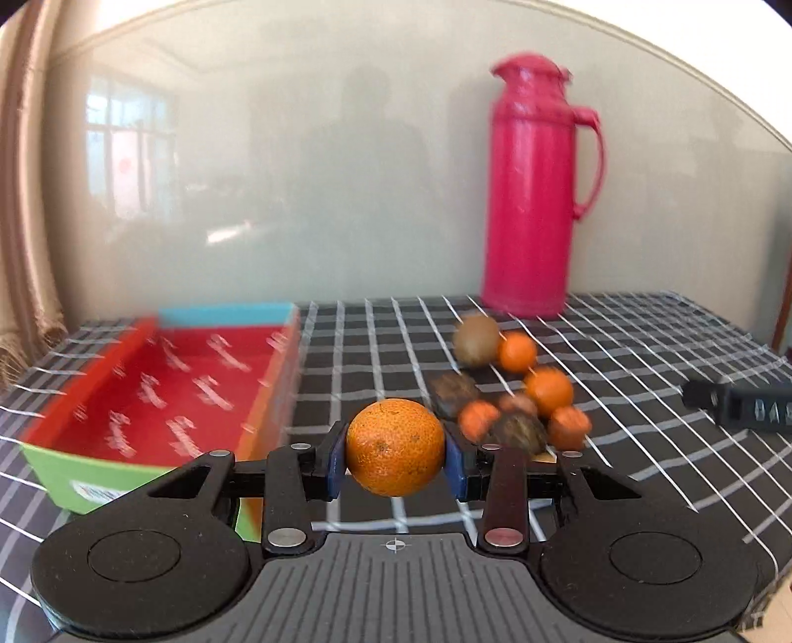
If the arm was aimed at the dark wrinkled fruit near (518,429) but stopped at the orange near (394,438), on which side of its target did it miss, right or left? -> left
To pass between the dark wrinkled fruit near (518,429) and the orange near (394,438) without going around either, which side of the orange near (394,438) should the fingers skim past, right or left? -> right
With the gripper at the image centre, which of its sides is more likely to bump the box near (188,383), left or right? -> left
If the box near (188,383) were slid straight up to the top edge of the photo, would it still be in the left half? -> yes
